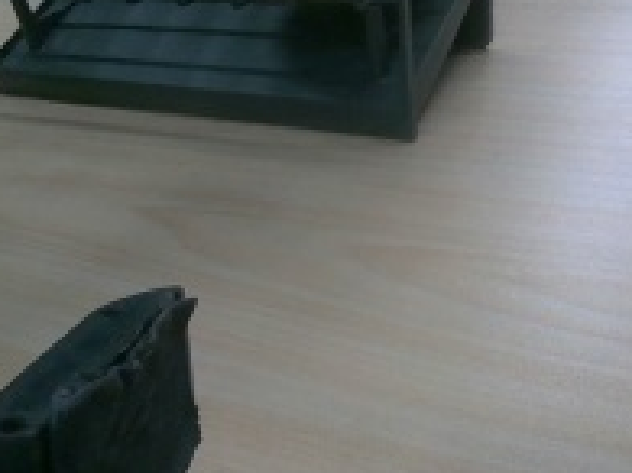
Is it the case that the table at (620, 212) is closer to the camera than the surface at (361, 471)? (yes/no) no
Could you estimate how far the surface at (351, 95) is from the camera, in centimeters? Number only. 28.9
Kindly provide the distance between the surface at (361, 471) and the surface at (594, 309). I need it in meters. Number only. 0.083
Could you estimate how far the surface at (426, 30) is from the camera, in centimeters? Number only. 29.9
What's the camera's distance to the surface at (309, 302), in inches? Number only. 8.4
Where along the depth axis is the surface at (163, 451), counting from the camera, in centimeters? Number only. 8.6
